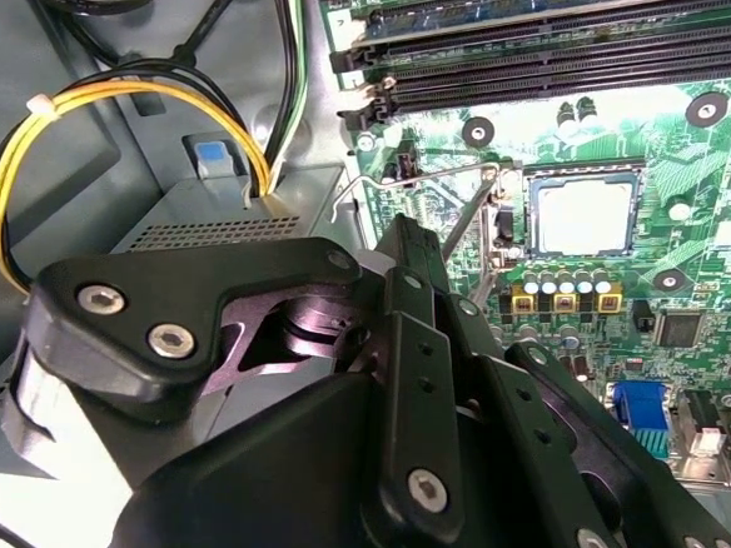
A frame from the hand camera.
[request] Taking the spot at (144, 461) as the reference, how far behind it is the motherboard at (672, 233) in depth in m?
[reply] 0.126 m.
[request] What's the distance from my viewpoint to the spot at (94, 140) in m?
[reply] 0.209 m.
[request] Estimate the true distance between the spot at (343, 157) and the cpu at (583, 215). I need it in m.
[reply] 0.102 m.
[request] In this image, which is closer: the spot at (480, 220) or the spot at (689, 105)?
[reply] The spot at (689, 105).
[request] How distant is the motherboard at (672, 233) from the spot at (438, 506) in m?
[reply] 0.180 m.
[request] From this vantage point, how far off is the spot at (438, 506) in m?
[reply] 0.063 m.
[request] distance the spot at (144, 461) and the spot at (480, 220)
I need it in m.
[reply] 0.169 m.
